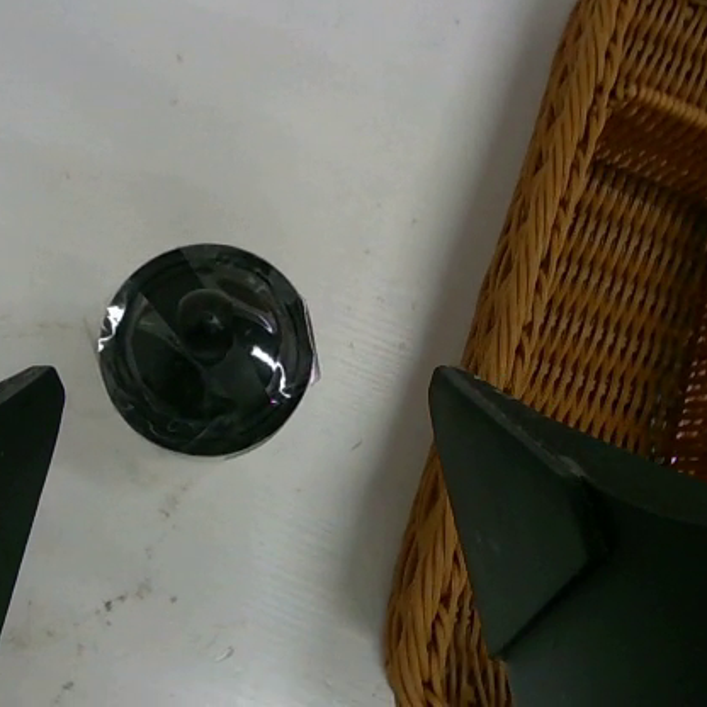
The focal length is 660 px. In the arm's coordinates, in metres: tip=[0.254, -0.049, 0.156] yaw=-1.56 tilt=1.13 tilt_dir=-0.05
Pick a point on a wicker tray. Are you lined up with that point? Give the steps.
Wicker tray: at (648, 306)
Spot straight below the gripper: (232, 400)
Offset right in the picture ≈ 0.203 m
Offset up in the picture ≈ 0.056 m
Picture right, in the arm's axes = (cos(yaw), sin(yaw)) = (cos(-1.56), sin(-1.56)) = (0.011, -1.000)
Picture up, in the arm's axes = (-sin(yaw), cos(yaw)) = (1.000, 0.011)
Move = offset right · picture right + offset up · picture up = 0.203 · (0.011, -1.000) + 0.056 · (1.000, 0.011) = (0.058, -0.202) m
Target = tip + move = (0.254, -0.049) + (0.058, -0.202) = (0.312, -0.251) m
Distance to move = √(0.058² + (-0.202)²) = 0.210 m
Lined up (within 0.02 m)? 0.210 ≥ 0.02, so no
